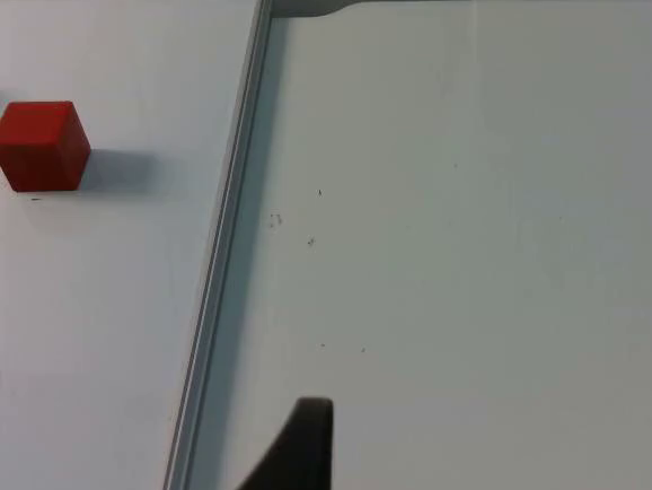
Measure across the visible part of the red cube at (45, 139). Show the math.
True size ≈ 6.9 cm
Edge pixels: (45, 102), (45, 191)
Size in the image = 191 − 102 = 89 px
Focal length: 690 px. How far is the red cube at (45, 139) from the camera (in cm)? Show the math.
Depth = focal length × true size / size in the image = 690 × 6.9 / 89 = 53.5 cm
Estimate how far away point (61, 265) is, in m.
0.503
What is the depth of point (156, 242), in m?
0.516
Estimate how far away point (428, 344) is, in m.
0.460
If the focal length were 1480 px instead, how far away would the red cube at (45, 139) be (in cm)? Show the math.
Depth = focal length × true size / size in the image = 1480 × 6.9 / 89 = 114.7 cm
